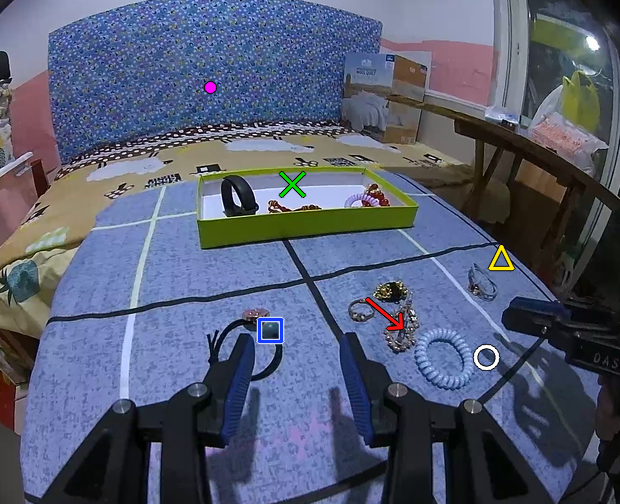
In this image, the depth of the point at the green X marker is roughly 41.3cm.
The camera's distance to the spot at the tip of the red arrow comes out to 19.4cm.
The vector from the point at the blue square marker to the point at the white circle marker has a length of 18.2cm.
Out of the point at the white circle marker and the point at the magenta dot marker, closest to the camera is the point at the white circle marker.
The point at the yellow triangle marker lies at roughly 31.6cm from the camera.
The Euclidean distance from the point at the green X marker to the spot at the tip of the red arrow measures 29.5cm.
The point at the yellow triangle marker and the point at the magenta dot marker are 140.9cm apart.
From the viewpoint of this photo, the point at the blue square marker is 17.4cm away.
